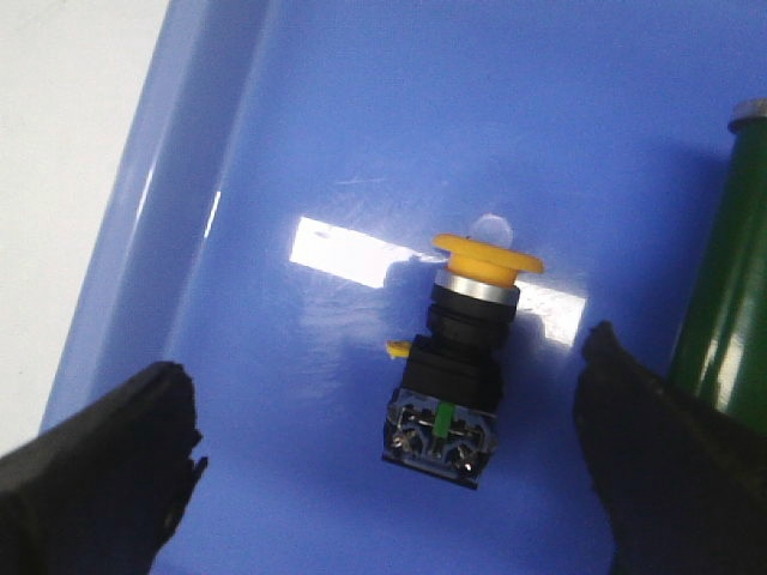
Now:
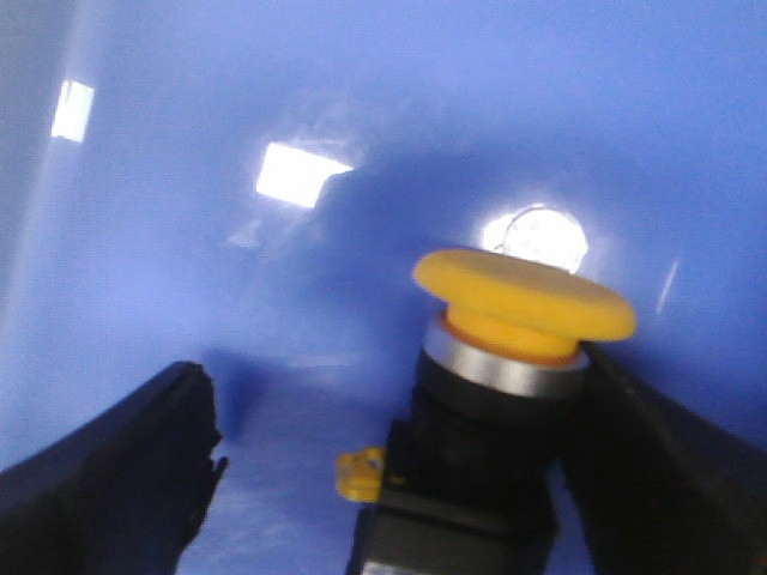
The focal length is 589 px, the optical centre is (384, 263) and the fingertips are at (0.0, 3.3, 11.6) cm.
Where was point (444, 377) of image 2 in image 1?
[446, 293]
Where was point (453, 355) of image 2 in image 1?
[451, 281]
